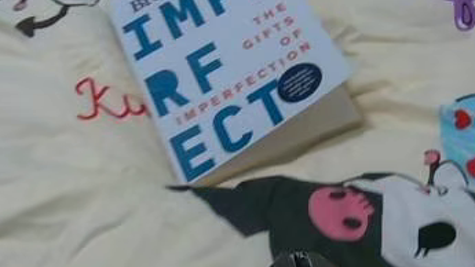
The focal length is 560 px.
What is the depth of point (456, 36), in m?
0.417
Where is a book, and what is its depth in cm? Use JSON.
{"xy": [231, 44], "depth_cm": 42.0}
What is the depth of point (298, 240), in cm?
33.2
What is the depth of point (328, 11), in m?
0.433
